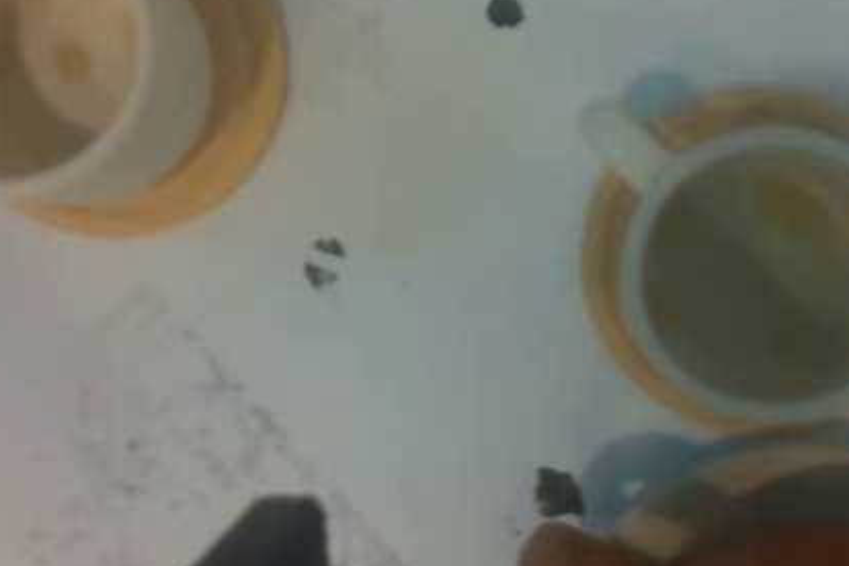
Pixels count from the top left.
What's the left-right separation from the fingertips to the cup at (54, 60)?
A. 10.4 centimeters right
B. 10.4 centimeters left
B
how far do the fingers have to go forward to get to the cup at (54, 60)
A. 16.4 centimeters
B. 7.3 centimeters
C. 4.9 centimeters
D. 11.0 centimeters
A
